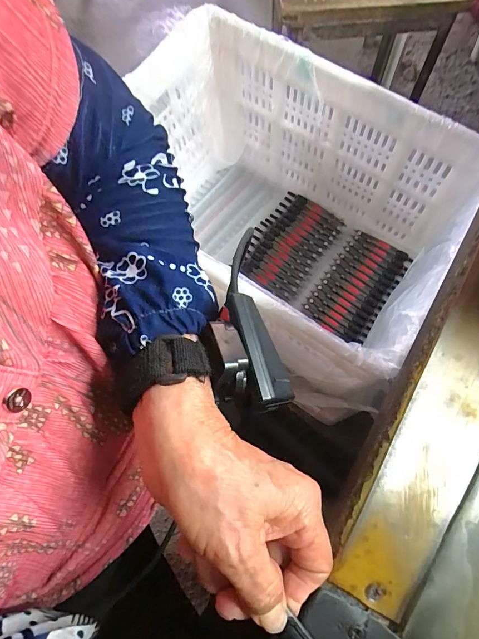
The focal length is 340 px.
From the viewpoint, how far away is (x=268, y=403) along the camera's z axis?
180 millimetres

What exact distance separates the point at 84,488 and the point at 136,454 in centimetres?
4.7

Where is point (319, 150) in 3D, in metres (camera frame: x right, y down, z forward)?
(0.134, -0.267, 0.581)

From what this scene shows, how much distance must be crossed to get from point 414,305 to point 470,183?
0.227 m

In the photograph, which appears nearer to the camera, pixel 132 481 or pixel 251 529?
pixel 251 529

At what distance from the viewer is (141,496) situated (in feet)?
0.933

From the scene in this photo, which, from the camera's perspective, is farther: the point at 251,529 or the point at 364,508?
the point at 364,508

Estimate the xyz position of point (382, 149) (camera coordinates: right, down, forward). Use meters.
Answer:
(0.210, -0.239, 0.509)

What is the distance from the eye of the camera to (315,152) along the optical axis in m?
0.593

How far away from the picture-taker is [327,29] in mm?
628

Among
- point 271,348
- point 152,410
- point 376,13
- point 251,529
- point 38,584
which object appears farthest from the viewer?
point 376,13

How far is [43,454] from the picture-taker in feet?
0.601

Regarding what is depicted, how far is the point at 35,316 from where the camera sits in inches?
6.72

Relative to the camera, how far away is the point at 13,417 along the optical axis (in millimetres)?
169

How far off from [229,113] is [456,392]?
2.073ft

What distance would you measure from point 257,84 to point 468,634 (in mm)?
659

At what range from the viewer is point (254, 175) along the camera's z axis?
69.6cm

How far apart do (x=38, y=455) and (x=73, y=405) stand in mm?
30

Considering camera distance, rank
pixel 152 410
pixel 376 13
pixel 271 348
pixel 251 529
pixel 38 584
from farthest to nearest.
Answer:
pixel 376 13 → pixel 38 584 → pixel 271 348 → pixel 152 410 → pixel 251 529

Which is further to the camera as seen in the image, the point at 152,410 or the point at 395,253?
the point at 395,253

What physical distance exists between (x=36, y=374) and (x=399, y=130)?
511 millimetres

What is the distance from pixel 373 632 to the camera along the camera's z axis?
0.500ft

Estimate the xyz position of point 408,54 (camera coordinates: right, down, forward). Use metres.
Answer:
(0.555, -0.839, 1.171)
